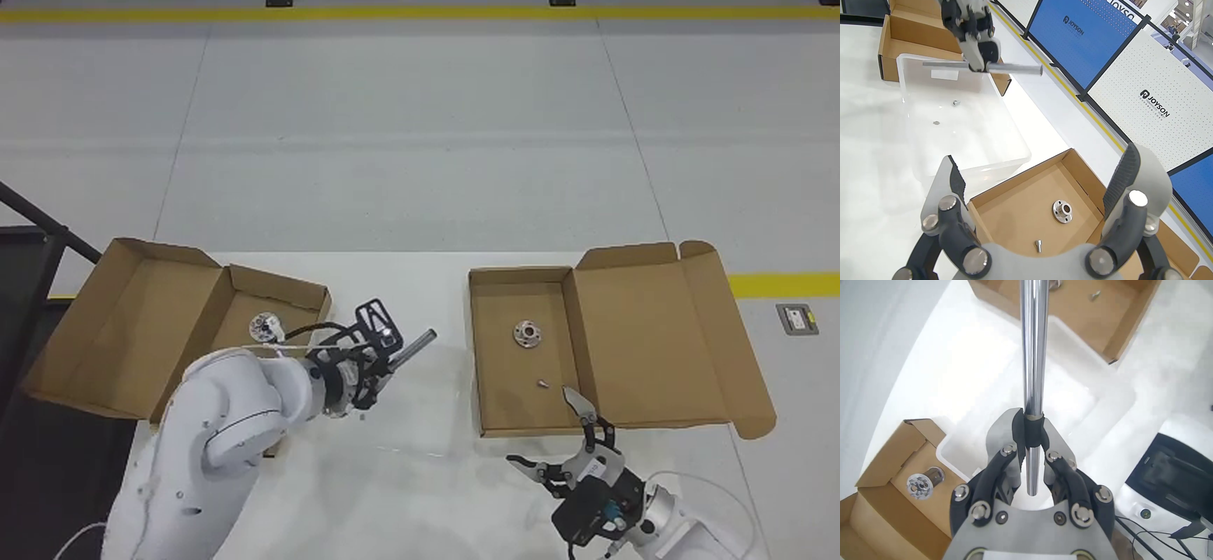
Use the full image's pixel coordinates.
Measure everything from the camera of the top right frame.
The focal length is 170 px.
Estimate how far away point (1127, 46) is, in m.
1.144
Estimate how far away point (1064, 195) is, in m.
0.419
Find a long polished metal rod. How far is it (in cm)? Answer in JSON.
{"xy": [1008, 67], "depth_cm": 26.1}
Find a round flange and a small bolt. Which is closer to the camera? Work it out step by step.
Round flange: at (1062, 210), depth: about 37.3 cm
Small bolt: at (1039, 245), depth: about 31.2 cm
Depths: 31.2 < 37.3
Closer: small bolt
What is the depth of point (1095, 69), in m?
1.344
